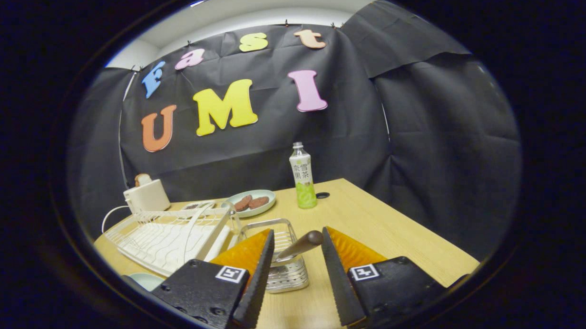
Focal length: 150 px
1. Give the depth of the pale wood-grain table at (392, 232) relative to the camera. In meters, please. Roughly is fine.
From the lens, the pale wood-grain table at (392, 232) is about 0.23 m away.
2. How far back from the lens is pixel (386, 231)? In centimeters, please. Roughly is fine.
From the lens, pixel (386, 231) is about 24 cm away.
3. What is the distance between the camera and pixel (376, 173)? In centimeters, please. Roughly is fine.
In camera coordinates, pixel (376, 173) has a depth of 78 cm.
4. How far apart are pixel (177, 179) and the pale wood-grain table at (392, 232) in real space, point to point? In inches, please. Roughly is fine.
From pixel (177, 179) to the pale wood-grain table at (392, 232) it is 40 in.
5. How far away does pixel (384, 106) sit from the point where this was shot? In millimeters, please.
The distance from the camera to pixel (384, 106) is 700 mm.
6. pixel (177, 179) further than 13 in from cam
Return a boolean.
true
